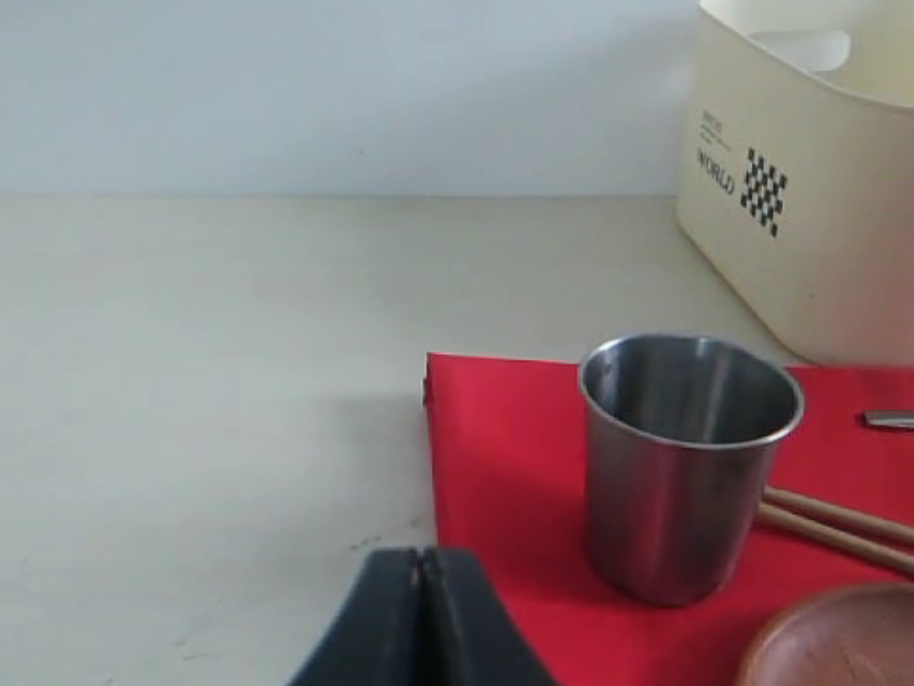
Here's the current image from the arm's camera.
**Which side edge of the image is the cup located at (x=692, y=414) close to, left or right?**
Right

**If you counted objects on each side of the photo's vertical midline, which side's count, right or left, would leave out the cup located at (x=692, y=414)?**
Left

